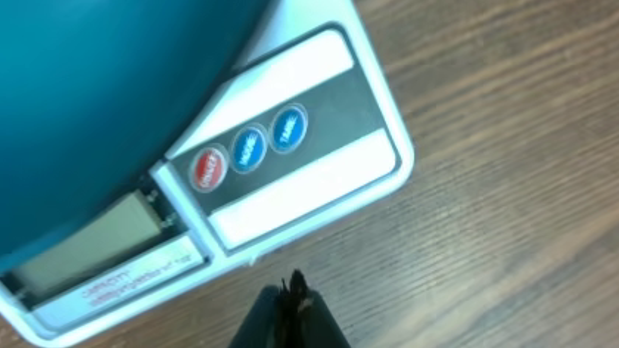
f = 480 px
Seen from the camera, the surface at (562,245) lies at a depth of 7.6 inches.
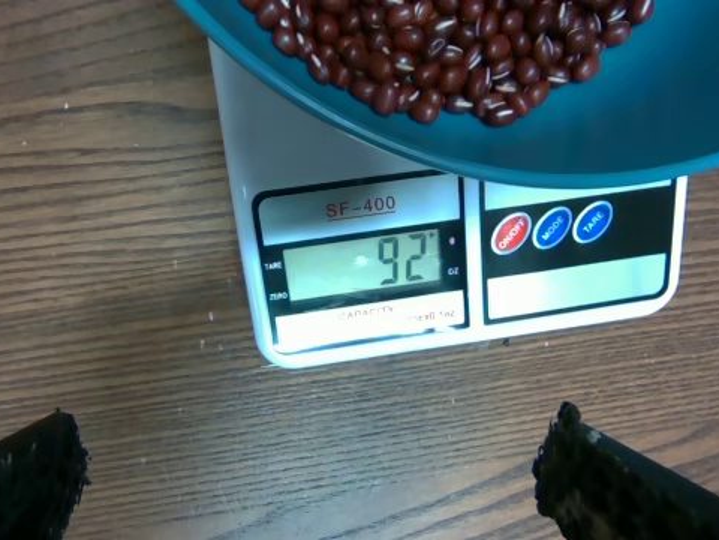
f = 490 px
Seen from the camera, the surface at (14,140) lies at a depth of 6.2 inches.
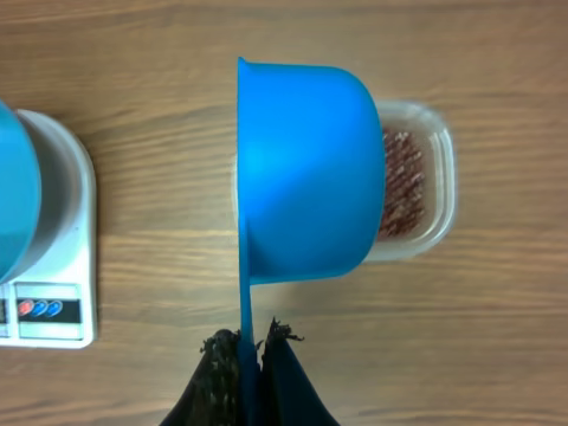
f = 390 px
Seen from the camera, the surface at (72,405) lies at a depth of 14.2 inches.
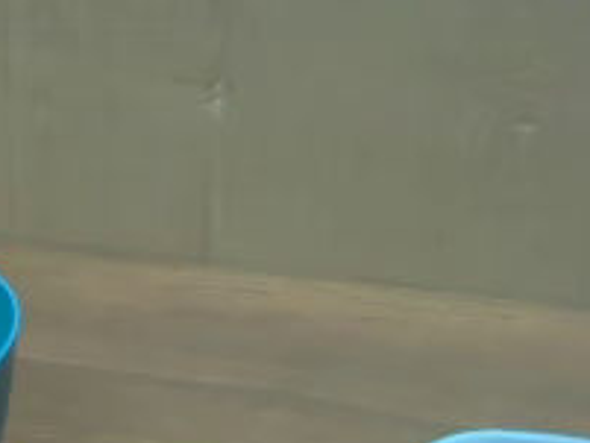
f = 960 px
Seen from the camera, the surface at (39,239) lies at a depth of 26.7 inches.
